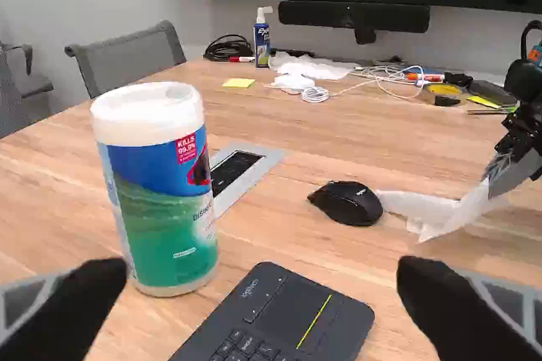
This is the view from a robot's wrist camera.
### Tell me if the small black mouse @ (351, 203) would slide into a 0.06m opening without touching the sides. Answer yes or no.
no

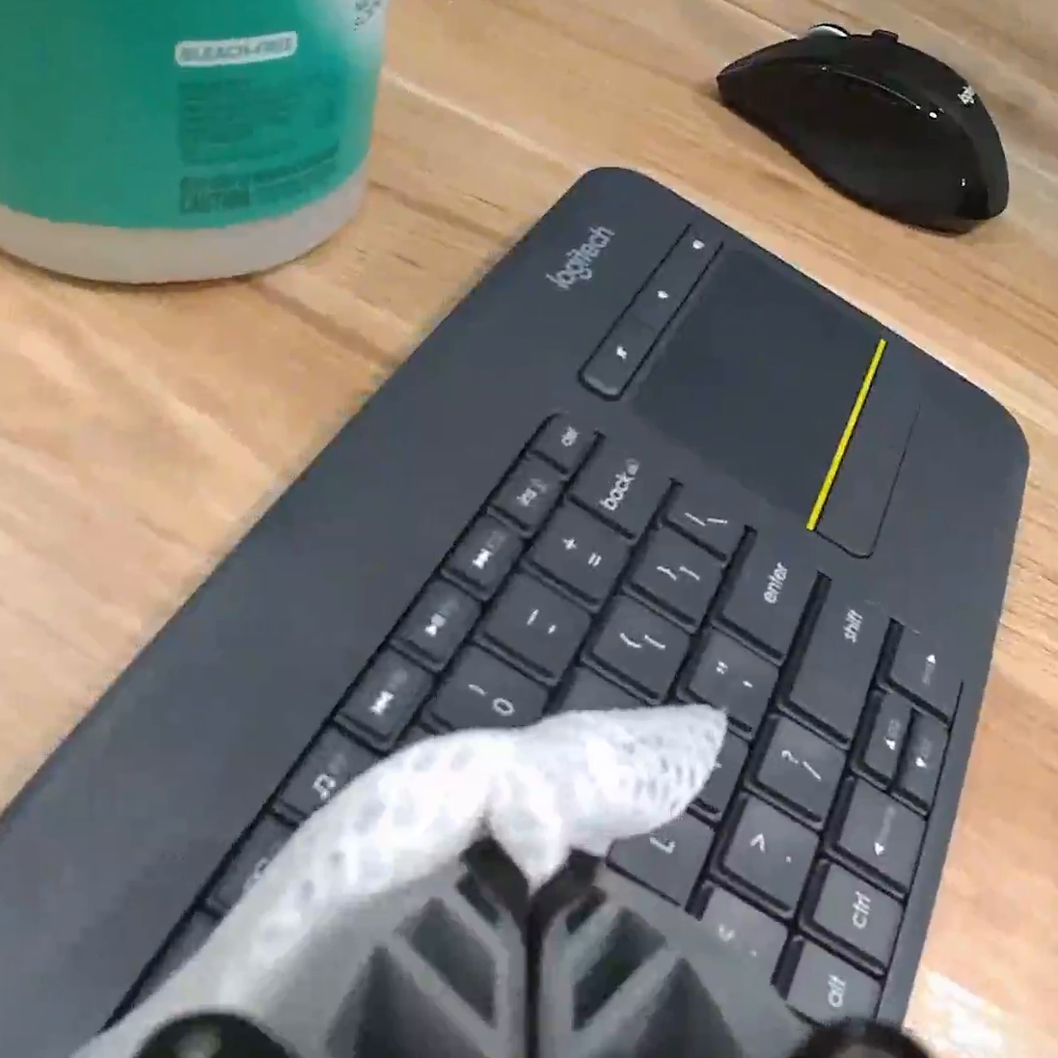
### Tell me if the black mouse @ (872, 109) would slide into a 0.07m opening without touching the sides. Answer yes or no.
yes

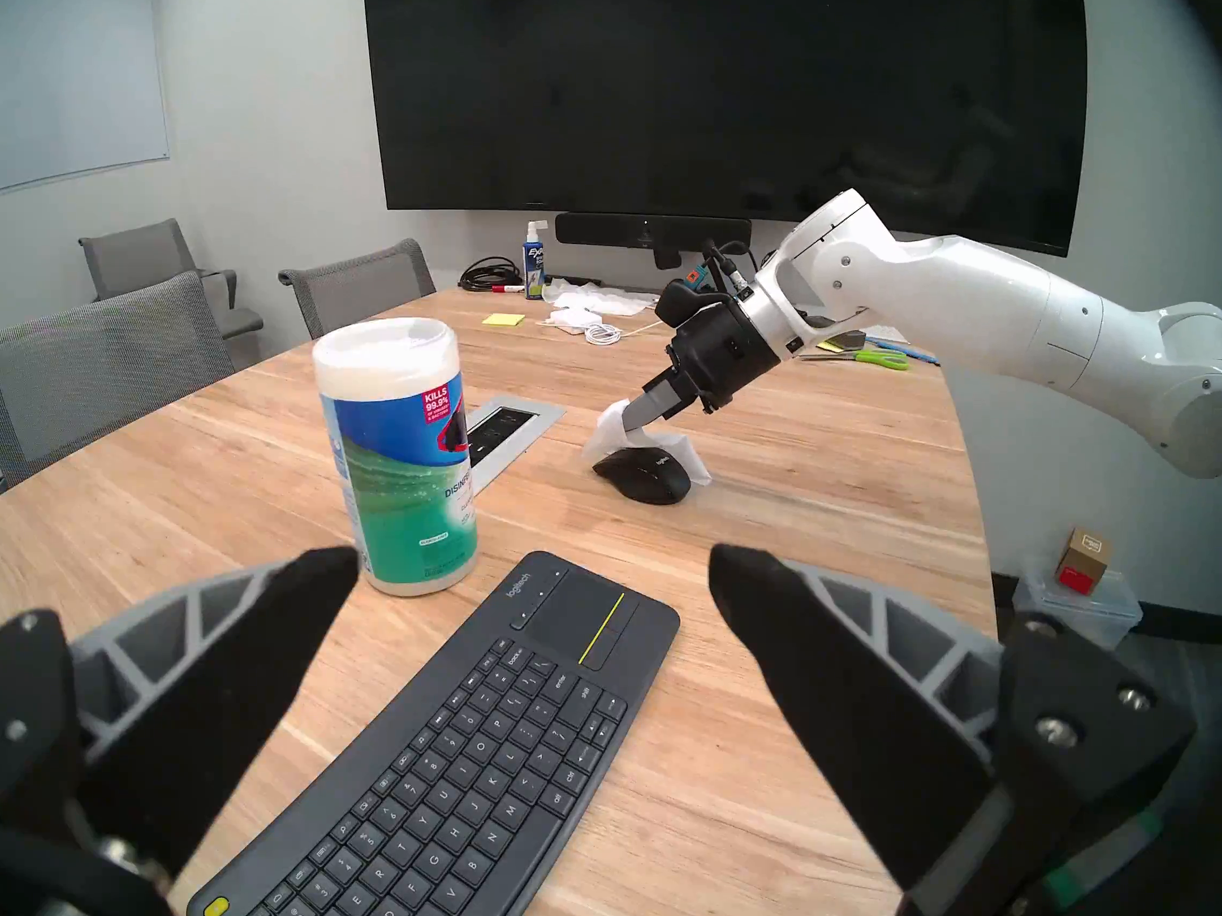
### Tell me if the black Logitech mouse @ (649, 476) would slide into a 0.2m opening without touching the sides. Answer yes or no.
yes

